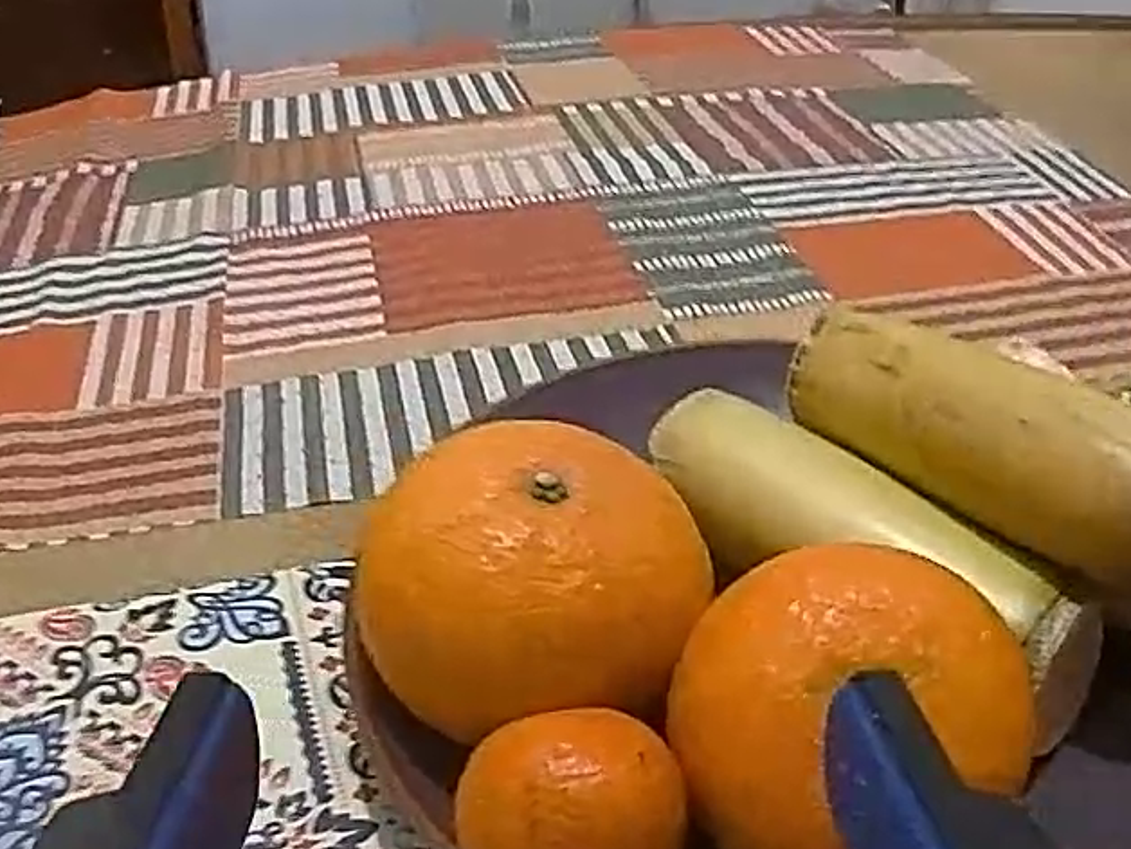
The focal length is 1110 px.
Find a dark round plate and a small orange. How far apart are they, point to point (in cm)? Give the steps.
Dark round plate: at (1119, 795), depth ≈ 18.7 cm
Small orange: at (568, 804), depth ≈ 16.0 cm
Offset across the image ≈ 11.0 cm
Depth offset = 18.7 - 16.0 = 2.7 cm
Distance = √(offset across the image² + depth offset²) = √(11.0² + 2.7²) = 11.3 cm
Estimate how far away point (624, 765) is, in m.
0.164
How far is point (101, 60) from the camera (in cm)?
241.6
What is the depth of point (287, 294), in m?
0.775
